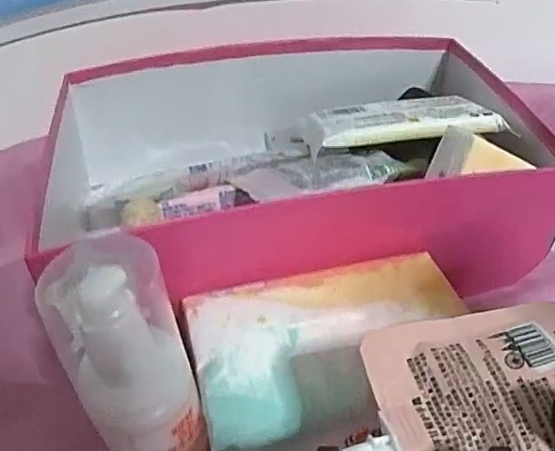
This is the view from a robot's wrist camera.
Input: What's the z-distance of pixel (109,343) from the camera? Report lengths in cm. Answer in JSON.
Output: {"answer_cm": 16.1}
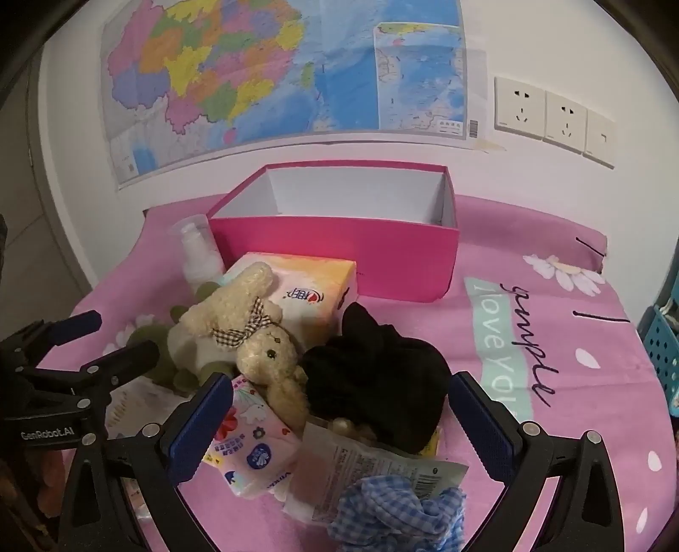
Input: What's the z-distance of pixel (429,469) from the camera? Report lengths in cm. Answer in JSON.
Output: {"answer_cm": 10.8}
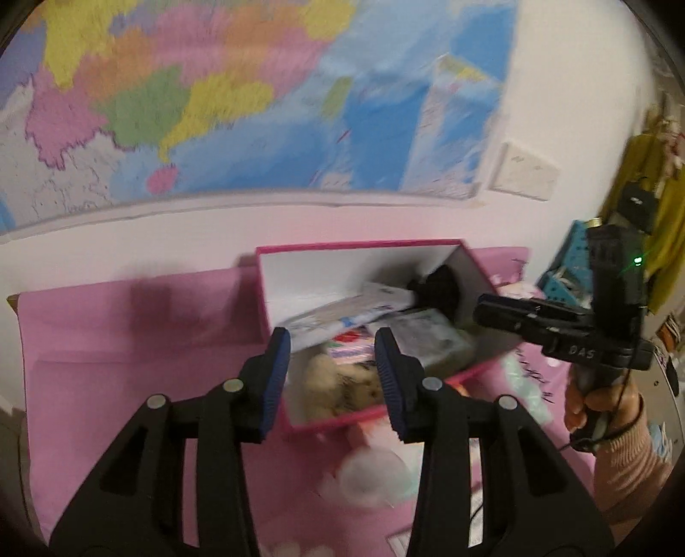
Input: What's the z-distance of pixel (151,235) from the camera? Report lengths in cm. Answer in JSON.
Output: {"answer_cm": 24.4}
